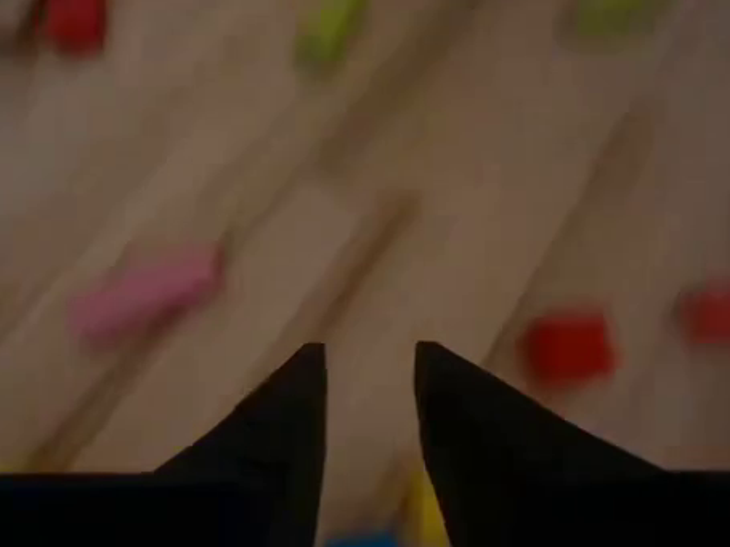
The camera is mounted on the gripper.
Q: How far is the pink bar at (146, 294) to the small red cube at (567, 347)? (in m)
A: 0.200 metres.
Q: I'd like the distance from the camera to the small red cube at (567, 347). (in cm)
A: 24.1 centimetres.
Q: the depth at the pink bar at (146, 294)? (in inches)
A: 9.8 inches.
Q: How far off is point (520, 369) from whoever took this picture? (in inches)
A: 10.4 inches.
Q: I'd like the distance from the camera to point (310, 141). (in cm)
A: 29.9 centimetres.
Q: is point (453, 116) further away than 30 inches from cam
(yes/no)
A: No.
